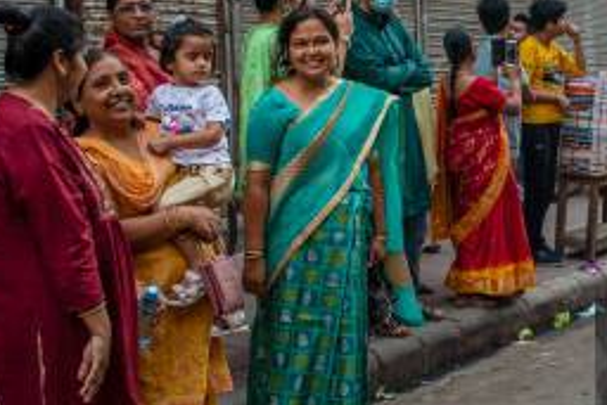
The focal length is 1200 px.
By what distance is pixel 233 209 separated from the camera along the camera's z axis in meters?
9.09

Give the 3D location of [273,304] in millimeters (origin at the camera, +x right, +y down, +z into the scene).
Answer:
(-105, 373, 4442)

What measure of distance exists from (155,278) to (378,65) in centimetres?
267

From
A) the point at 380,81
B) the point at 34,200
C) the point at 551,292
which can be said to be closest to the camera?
the point at 34,200

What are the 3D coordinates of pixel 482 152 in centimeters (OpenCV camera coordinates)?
(103, -29, 686)

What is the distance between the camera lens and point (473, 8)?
12.4 meters

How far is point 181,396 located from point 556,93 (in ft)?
16.2

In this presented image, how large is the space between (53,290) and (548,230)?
7105mm

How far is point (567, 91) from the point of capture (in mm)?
8386

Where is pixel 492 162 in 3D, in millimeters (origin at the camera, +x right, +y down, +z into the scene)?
(1086, -234, 6880)

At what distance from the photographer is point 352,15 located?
6280 mm

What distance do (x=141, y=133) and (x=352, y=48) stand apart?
2.56 metres

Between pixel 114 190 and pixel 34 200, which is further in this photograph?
pixel 114 190

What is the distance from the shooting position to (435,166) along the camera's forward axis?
689 cm

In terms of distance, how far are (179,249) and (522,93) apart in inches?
186

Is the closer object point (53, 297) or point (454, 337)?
point (53, 297)

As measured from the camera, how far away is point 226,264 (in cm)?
402

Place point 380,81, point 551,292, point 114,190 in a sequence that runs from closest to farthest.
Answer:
1. point 114,190
2. point 380,81
3. point 551,292

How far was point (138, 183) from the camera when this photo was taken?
3.80 metres

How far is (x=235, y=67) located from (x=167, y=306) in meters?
5.79

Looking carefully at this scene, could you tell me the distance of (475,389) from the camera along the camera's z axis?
5.91 m

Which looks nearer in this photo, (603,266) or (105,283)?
(105,283)

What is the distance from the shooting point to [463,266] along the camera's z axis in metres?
6.98
